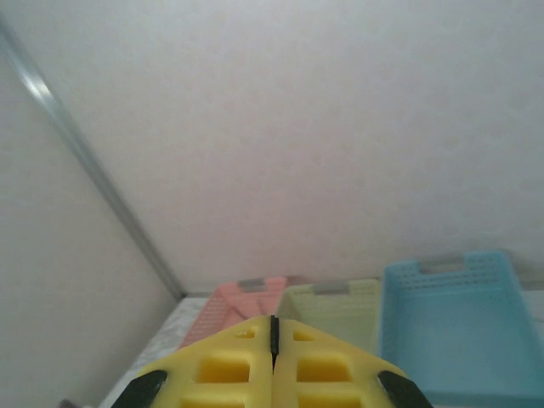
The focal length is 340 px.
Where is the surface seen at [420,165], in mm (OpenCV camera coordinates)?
(253, -70, 570)

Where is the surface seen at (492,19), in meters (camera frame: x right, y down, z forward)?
(0.285, -0.242, 0.431)

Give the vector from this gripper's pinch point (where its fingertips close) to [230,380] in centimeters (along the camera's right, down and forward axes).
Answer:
(-1.0, 0.3, -1.9)

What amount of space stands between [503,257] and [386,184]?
0.750ft

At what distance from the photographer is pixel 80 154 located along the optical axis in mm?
883

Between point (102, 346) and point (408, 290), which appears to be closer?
point (408, 290)

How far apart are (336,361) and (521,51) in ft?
1.771

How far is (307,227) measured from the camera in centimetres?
74.3

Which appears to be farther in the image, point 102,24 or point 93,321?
point 93,321

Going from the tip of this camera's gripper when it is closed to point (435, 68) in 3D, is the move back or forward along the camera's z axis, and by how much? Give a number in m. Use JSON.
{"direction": "forward", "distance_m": 0.389}

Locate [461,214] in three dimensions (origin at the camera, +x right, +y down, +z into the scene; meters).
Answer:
(0.336, 0.014, 0.594)

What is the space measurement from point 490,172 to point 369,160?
0.190m

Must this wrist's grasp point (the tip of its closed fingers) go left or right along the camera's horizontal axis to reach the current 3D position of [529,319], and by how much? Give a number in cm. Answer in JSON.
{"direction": "right", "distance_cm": 35.6}

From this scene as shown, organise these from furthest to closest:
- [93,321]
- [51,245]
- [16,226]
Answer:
[93,321] > [51,245] > [16,226]

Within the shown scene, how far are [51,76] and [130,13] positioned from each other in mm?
329

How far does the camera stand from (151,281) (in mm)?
1040

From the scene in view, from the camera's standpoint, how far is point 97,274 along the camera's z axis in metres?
0.898

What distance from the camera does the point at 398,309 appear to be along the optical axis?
0.660m

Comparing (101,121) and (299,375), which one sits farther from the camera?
(101,121)

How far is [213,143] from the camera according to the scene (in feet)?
2.318

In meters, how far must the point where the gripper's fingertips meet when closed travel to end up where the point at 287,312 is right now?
0.652

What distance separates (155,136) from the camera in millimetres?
764

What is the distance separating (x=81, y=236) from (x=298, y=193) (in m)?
0.594

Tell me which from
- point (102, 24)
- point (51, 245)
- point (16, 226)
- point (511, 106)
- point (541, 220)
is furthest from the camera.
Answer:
point (51, 245)

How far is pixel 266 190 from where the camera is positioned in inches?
28.54

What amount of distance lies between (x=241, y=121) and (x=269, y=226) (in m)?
0.258

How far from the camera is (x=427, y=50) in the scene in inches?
18.62
